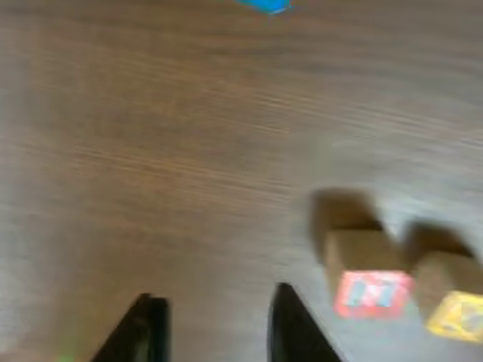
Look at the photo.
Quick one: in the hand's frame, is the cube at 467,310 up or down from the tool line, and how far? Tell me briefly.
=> It's 86 mm down in the gripper's frame.
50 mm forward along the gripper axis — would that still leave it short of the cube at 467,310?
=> yes
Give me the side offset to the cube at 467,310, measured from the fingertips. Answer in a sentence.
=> I need to move sideways to line up with the cube at 467,310, and the move is 130 mm to the right.
